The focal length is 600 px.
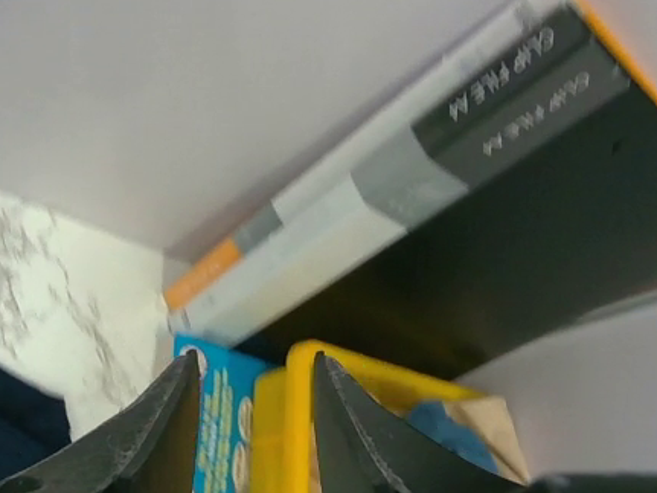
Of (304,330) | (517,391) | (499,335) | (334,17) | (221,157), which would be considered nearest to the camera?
(334,17)

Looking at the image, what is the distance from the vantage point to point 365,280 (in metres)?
0.384

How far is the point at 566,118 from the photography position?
29.2 cm

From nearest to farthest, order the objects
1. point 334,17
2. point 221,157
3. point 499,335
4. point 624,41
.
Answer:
point 334,17 → point 624,41 → point 221,157 → point 499,335

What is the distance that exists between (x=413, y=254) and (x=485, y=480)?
0.296 metres

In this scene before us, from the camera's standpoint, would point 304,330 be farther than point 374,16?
Yes

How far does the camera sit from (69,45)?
28.3 cm

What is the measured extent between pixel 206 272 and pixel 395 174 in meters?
0.157

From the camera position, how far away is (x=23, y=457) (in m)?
0.317

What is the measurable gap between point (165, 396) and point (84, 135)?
0.270 meters

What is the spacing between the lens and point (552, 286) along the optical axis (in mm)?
420

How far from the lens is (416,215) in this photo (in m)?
0.336

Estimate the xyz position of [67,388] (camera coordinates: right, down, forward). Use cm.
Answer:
(-16.4, 8.9, 35.5)

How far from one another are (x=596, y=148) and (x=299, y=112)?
15.1 centimetres

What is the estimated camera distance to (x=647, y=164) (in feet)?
1.071

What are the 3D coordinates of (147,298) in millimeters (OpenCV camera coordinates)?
(-133, 38, 423)

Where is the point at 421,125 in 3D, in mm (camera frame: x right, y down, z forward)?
(45, -59, 303)

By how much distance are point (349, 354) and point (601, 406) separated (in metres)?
0.219

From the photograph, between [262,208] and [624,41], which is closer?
[624,41]

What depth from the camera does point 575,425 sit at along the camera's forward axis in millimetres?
493

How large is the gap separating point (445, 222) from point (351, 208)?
5.7 cm

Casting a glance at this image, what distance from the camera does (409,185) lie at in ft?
1.037
